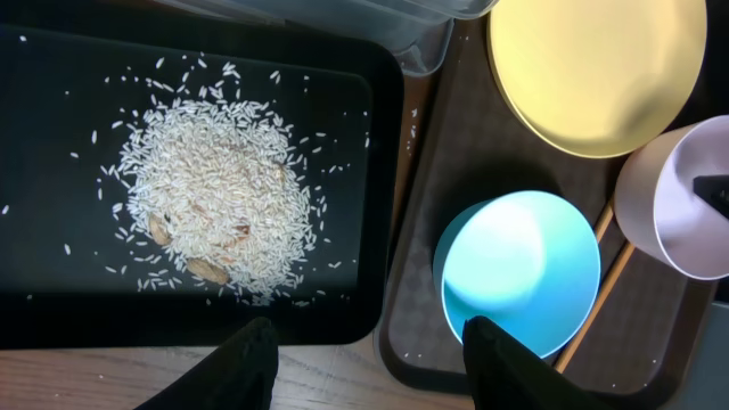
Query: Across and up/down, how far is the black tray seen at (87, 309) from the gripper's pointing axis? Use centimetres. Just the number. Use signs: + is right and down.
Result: (-17.9, 9.1)
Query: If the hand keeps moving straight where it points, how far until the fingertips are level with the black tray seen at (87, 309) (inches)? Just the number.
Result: 4.4
